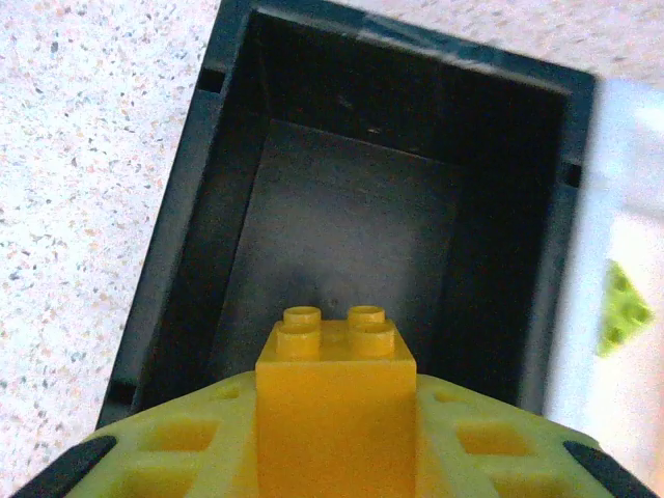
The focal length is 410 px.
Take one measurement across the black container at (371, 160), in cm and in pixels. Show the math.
True size ≈ 11.6 cm
Edge pixels: (162, 205), (561, 273)
Size in the image = √((561 - 162)² + (273 - 205)²) = 405 px
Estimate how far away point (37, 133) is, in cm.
18.7
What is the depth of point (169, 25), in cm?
19.7
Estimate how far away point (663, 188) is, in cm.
17.1
